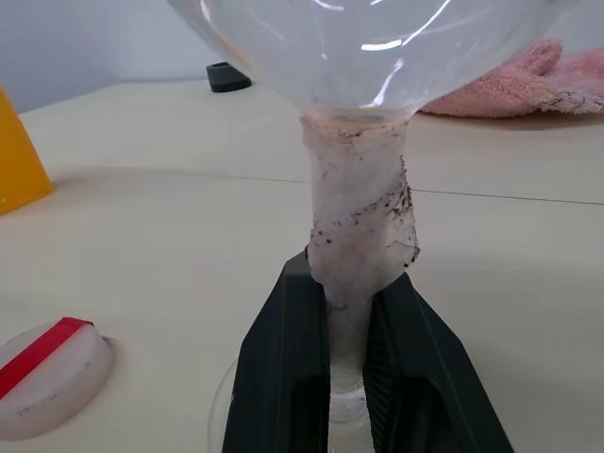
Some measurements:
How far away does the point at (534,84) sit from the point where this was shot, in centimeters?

23.4 centimetres from the camera.

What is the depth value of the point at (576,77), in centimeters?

The point at (576,77) sits about 25.1 centimetres away.

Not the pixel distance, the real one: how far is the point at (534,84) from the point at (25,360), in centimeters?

Somewhere around 29.7 centimetres.

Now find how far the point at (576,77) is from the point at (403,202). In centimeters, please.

Close to 27.4 centimetres.

